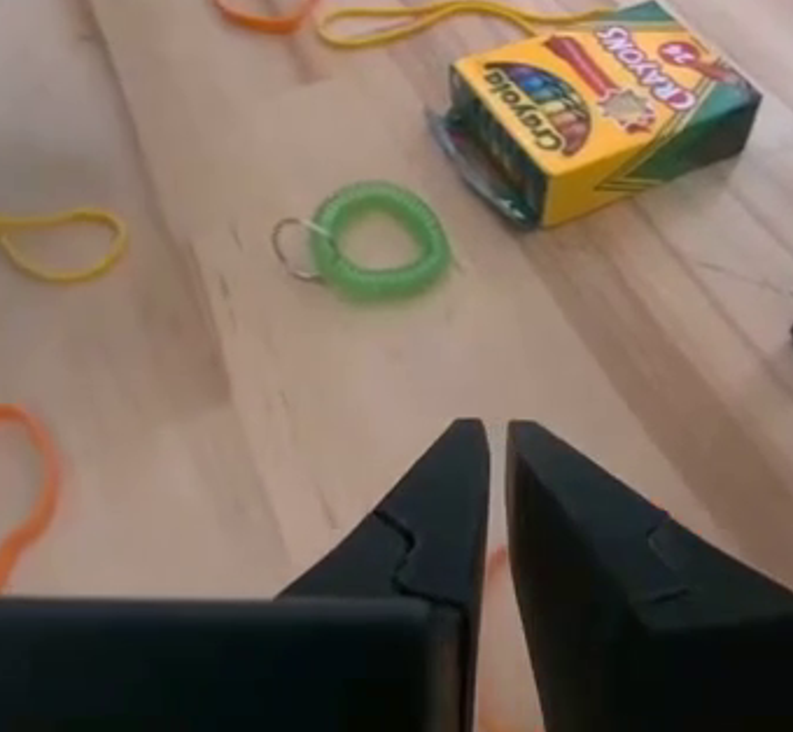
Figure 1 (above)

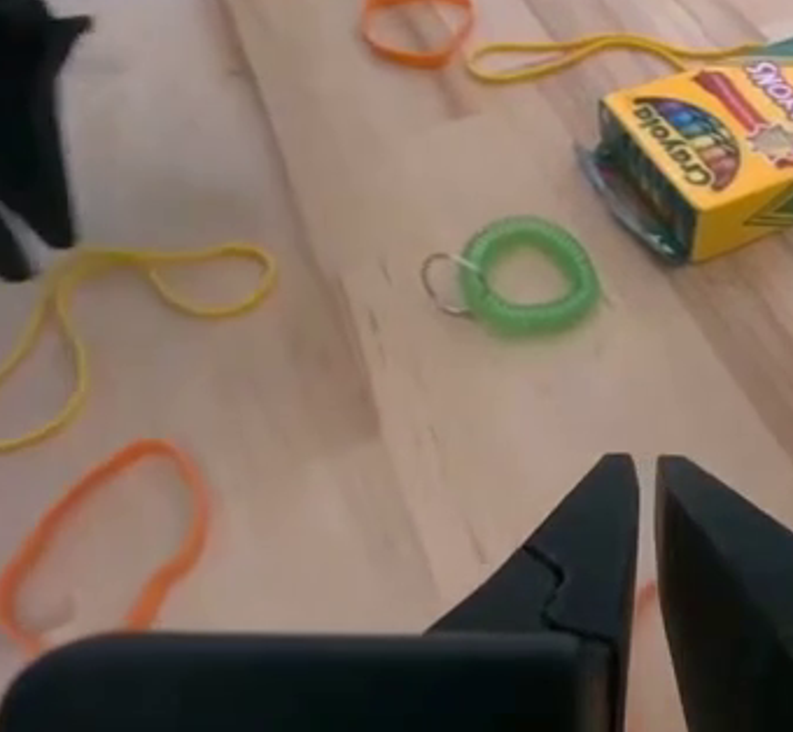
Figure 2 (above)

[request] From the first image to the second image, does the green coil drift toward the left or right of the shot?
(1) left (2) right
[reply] 2
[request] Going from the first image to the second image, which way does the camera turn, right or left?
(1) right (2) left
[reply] 2
